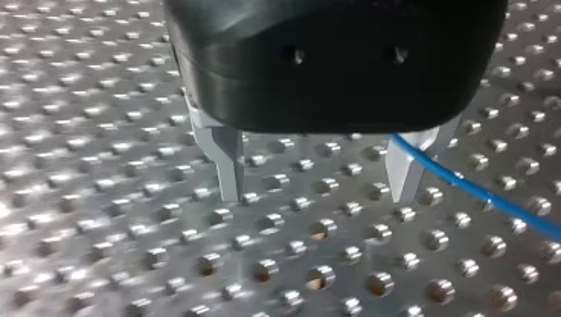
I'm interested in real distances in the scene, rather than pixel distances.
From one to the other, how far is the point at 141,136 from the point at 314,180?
0.267 ft

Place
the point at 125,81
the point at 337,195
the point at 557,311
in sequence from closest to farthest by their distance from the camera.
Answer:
the point at 557,311, the point at 337,195, the point at 125,81

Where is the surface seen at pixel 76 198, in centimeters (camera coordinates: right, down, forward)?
(-8.2, 1.6, 18.6)

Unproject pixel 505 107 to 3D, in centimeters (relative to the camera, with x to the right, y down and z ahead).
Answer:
(10.2, -2.3, 21.1)

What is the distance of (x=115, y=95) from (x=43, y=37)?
6.9 centimetres

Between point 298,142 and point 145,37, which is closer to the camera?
point 298,142

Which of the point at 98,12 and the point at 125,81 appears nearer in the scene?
the point at 125,81

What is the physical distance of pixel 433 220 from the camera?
0.174 meters

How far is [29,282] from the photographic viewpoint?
0.164m

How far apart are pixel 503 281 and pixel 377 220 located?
0.155ft

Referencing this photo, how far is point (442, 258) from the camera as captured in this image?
164 mm

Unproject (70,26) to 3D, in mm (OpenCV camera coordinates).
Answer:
(-117, -73, 261)

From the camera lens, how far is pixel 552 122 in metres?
0.205

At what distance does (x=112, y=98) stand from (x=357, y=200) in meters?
0.127

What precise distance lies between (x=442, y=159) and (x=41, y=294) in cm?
16.1

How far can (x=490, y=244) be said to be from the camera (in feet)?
0.548

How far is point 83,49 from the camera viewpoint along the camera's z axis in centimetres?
24.8

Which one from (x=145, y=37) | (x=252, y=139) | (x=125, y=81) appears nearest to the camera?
(x=252, y=139)

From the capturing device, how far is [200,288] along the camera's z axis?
0.525 ft

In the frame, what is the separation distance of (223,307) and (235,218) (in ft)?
0.115

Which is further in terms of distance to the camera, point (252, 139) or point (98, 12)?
point (98, 12)

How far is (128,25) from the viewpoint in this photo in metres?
0.261

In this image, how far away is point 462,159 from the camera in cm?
19.3
